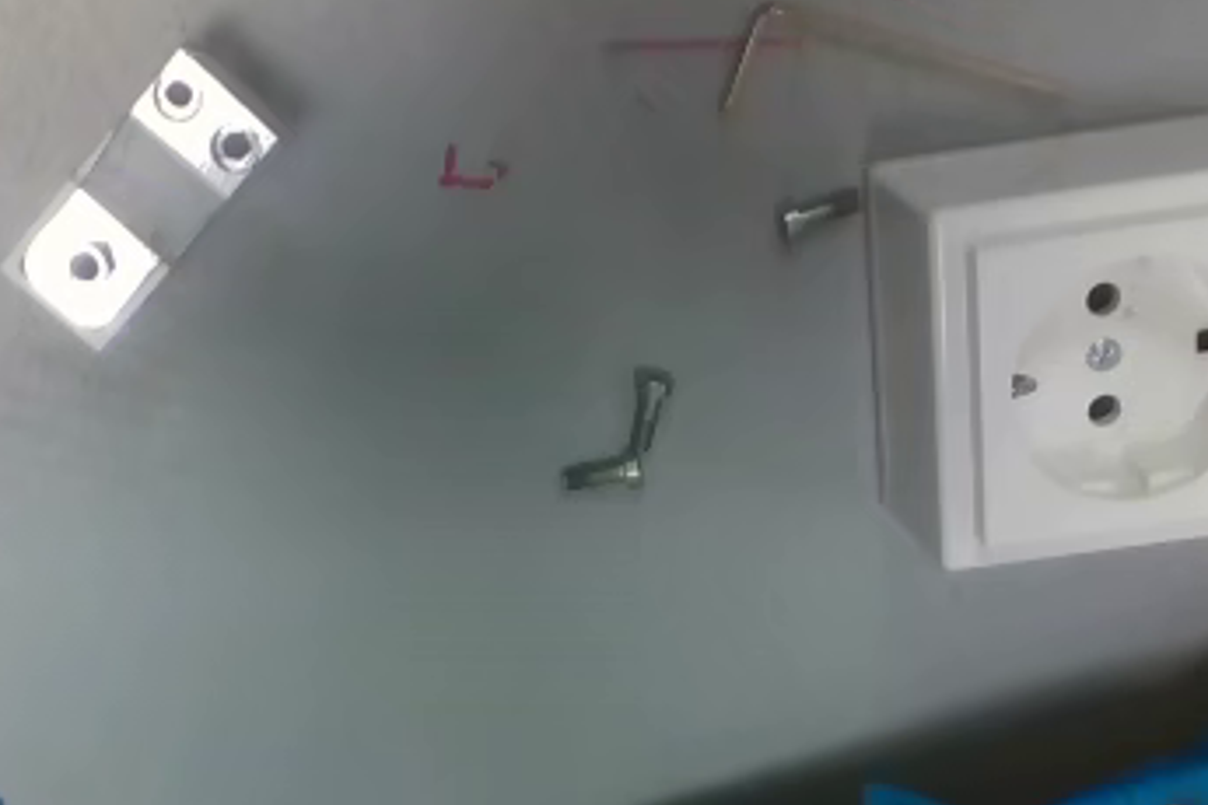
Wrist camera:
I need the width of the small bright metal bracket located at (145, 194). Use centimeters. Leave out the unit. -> 2.2
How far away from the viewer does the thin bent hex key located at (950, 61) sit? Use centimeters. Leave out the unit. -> 37.0
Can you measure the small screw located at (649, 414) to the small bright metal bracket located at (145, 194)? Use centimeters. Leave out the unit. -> 10.0
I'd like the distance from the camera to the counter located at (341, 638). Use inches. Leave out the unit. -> 16.2
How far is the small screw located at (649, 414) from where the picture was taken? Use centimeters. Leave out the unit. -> 39.1
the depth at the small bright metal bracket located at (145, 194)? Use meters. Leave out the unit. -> 0.356
